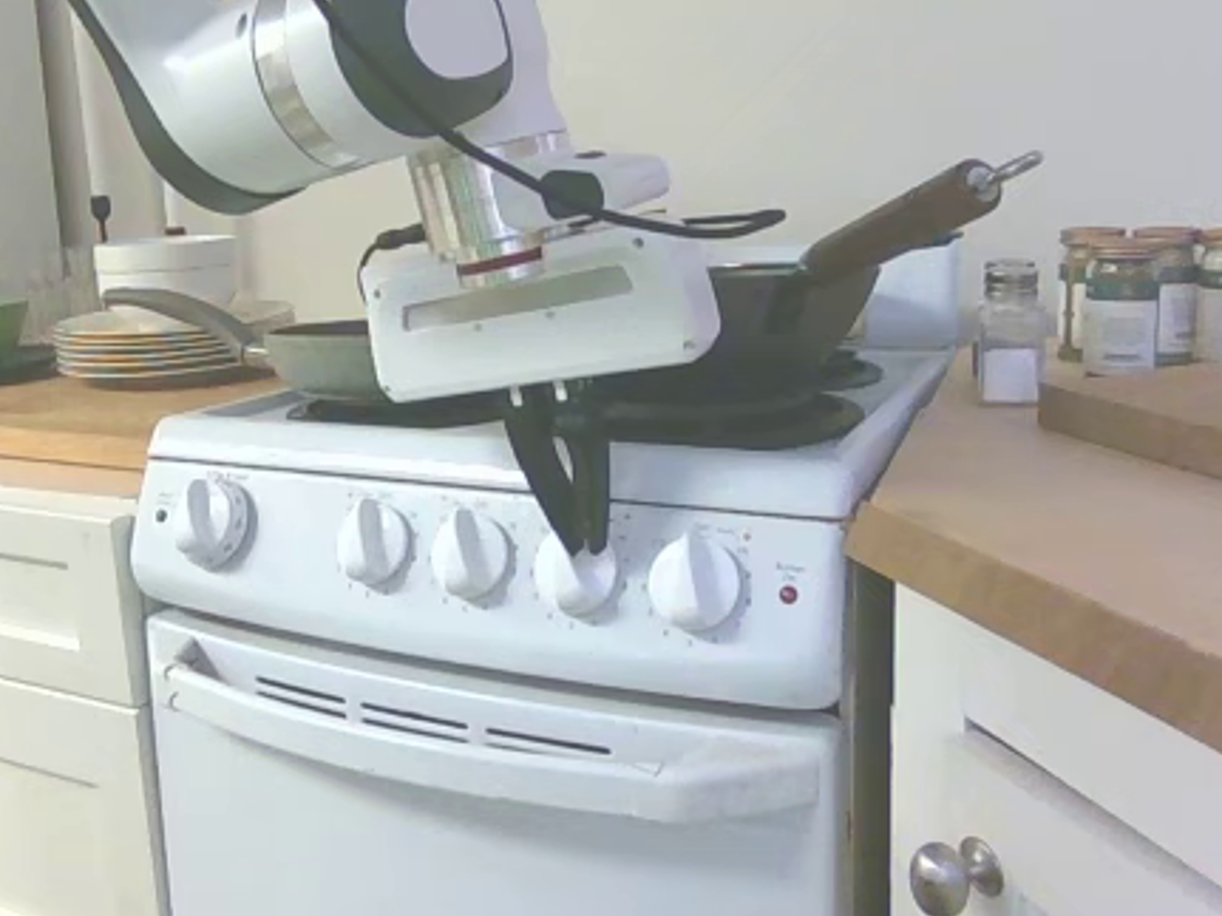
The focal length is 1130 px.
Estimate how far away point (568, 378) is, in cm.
58.9
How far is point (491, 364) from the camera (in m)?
0.603
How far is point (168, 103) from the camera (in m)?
0.522
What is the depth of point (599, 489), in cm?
61.2
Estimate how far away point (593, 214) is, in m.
0.537
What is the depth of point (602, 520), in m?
0.617
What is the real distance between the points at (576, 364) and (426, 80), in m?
0.173
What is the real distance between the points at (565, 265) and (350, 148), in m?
0.129
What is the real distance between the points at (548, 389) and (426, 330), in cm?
7.7
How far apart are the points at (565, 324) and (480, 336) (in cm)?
5.2
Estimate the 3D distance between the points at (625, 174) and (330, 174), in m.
0.138
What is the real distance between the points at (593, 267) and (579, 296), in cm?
1.6
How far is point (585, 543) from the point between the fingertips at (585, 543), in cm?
1.3
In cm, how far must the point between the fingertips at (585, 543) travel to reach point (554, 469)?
4.7
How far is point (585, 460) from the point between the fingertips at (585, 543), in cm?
5.4
